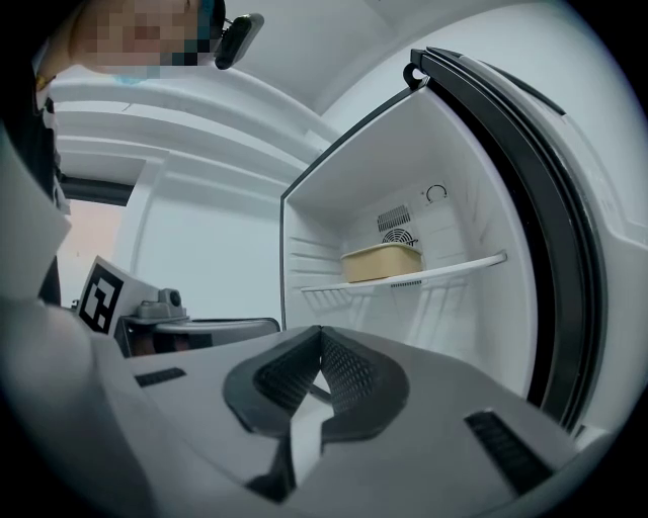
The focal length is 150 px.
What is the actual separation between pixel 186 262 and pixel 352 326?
2.668 ft

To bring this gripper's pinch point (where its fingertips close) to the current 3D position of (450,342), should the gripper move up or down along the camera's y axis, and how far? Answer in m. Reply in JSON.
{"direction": "down", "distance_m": 0.128}

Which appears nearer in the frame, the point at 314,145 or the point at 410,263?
the point at 410,263

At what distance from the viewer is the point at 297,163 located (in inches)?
42.27

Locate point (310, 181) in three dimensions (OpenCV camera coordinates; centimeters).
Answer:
(-3.1, -16.7, 32.4)

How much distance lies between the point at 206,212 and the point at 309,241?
729mm

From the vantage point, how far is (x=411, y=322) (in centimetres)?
30.8

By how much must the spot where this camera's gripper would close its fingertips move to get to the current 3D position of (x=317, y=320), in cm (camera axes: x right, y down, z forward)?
(-1.0, 10.7, 25.2)

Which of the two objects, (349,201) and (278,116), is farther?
(278,116)

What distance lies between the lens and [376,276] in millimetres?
210

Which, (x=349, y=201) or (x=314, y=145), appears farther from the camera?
(x=314, y=145)

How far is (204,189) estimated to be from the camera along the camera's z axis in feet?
2.377

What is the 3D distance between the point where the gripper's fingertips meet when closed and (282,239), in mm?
290

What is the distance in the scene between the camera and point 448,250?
0.884 feet

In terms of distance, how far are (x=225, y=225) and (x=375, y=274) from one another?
884 millimetres

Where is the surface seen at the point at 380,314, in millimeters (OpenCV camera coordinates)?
(147, 154, 371)

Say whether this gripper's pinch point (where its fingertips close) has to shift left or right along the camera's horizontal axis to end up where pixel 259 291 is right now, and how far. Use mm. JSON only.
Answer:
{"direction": "left", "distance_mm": 366}

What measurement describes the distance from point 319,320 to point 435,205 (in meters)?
0.389

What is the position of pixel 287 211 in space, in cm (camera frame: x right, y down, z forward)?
(-9.6, -11.3, 38.1)

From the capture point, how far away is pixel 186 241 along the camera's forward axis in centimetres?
62.7

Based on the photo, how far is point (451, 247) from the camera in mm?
265

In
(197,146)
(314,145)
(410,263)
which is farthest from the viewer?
(314,145)

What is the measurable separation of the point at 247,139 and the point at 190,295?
1027 millimetres

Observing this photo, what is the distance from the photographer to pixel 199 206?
70.0 cm

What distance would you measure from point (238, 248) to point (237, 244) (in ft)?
0.082

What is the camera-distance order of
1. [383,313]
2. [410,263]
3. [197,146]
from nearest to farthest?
1. [410,263]
2. [383,313]
3. [197,146]

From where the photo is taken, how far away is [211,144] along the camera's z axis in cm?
71.6
